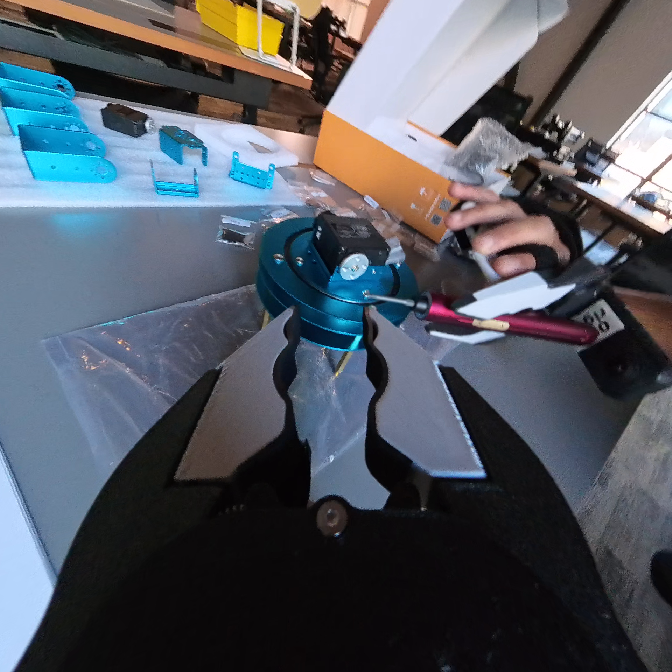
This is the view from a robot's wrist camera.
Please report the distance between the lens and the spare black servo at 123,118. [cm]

35.8 cm

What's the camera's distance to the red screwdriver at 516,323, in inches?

8.0 in

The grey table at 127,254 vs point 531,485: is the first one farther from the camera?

Yes

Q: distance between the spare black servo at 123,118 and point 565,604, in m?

0.542 m

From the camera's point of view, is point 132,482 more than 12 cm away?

No

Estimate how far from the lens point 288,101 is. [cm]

406.7 cm

